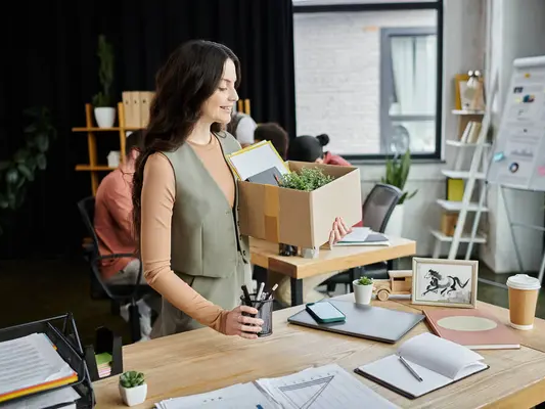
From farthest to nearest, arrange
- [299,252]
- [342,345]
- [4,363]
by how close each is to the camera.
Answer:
[299,252] > [342,345] > [4,363]

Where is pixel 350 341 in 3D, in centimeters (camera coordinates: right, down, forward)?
(19, 33, 152)

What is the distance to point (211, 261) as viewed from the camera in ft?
5.54

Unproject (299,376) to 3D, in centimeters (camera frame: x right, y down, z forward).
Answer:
(6, 37, 133)

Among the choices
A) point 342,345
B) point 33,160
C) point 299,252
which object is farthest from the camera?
point 33,160

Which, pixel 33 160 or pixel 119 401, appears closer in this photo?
pixel 119 401

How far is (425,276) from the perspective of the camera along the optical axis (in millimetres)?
1752

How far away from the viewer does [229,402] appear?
1.22 meters

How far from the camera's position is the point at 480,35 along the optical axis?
5273 mm

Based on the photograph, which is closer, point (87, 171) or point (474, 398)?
point (474, 398)

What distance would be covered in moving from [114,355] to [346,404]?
52 cm

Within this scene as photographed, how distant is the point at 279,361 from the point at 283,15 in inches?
173

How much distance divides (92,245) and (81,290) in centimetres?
175

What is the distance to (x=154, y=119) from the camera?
5.41ft

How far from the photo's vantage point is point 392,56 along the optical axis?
563 cm

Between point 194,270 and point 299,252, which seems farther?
point 299,252

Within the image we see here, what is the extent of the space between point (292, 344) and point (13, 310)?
340cm

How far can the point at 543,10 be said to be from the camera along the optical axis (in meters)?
4.63

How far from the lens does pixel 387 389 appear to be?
1.27m

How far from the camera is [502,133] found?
14.2 ft

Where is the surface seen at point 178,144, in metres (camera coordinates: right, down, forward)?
(-0.24, -0.16, 1.61)

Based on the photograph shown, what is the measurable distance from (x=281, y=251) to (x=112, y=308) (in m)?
1.18

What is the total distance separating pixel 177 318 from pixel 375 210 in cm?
180
